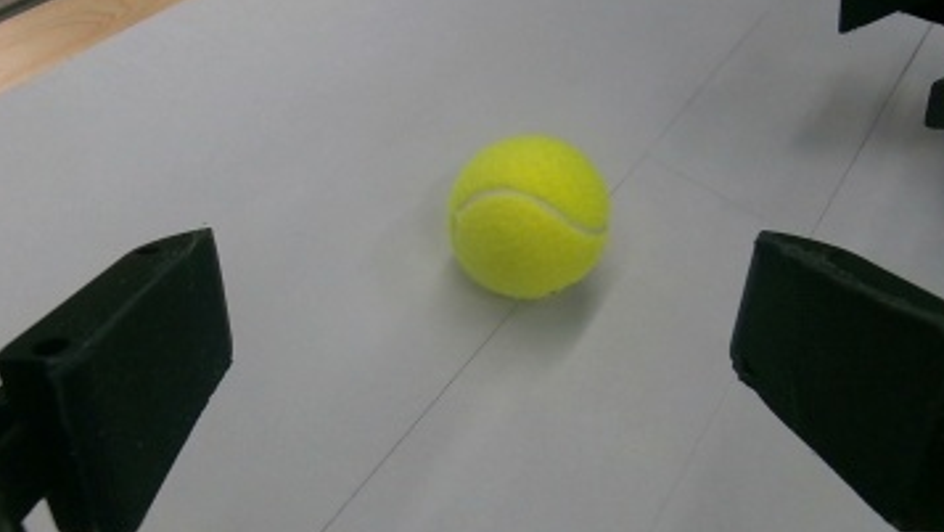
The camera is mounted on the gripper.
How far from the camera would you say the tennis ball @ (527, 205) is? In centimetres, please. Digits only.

20.8

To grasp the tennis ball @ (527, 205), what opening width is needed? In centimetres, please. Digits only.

6.0

